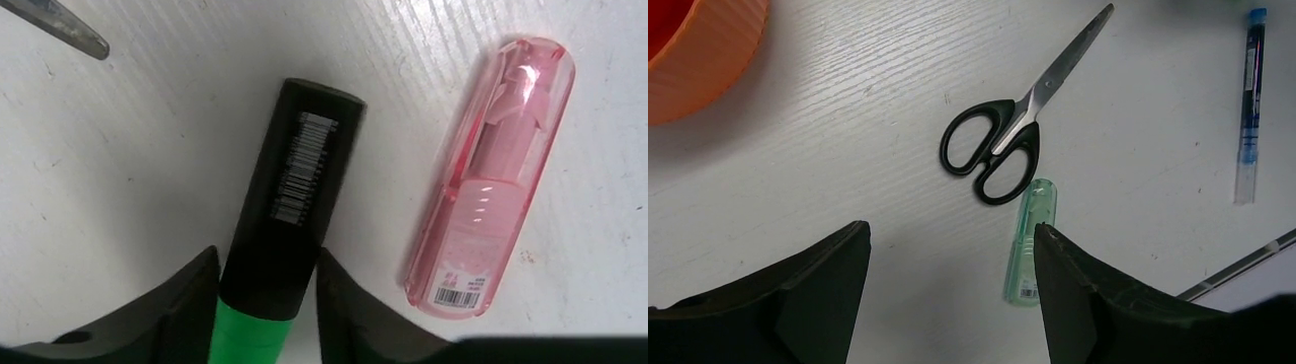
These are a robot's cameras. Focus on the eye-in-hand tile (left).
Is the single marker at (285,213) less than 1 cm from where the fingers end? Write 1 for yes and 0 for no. 0
